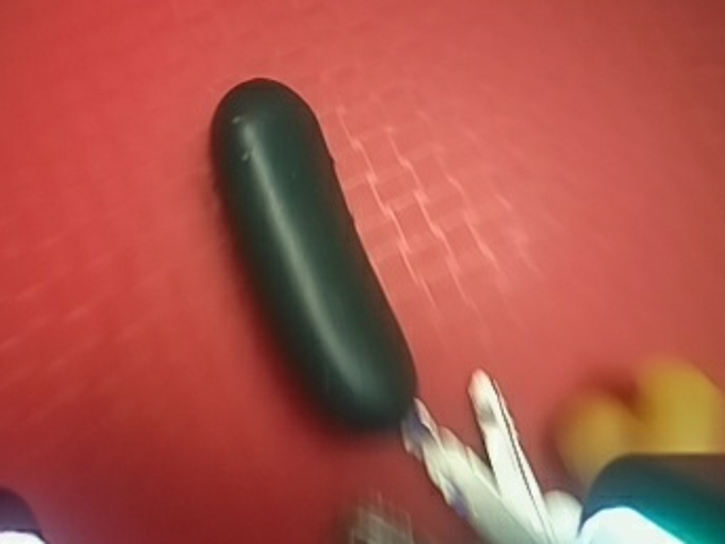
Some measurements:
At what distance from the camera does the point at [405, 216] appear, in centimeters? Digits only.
15.8
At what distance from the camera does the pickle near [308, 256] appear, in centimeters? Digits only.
13.5
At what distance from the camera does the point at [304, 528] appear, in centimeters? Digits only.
14.8
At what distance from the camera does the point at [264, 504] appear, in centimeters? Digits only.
14.7
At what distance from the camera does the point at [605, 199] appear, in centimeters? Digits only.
16.7
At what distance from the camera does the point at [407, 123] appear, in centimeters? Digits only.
16.0
